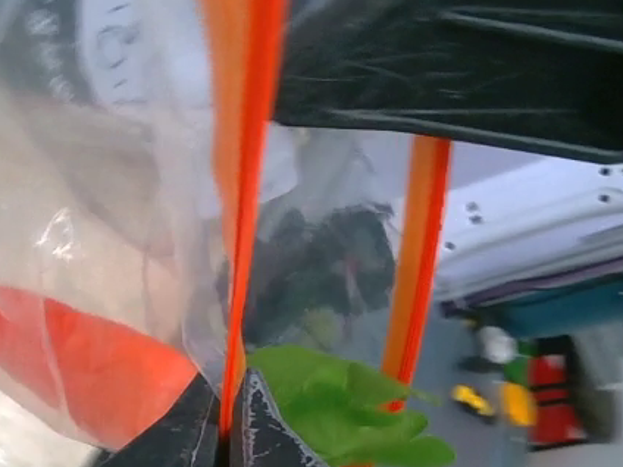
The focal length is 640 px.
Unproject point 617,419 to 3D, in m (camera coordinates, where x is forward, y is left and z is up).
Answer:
(1.877, -0.888, -0.543)

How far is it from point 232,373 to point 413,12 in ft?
0.254

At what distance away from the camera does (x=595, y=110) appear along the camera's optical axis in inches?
5.71

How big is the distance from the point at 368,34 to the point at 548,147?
0.047 meters

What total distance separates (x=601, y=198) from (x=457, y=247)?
108mm

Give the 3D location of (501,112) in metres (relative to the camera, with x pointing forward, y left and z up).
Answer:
(0.141, -0.040, 0.026)

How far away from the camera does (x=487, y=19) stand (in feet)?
0.416

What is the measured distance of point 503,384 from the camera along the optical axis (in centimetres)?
96.2

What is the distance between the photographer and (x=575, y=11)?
131mm

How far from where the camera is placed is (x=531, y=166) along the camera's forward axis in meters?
0.478

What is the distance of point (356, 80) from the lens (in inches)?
5.08

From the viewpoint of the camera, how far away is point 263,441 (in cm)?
9.2

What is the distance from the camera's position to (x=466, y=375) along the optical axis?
88.4 centimetres

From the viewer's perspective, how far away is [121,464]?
3.22 inches

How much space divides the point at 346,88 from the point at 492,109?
0.111 feet

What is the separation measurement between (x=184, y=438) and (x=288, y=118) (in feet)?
0.225

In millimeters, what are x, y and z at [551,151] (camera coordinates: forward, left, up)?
(140, -51, 17)

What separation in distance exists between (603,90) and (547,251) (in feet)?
2.384
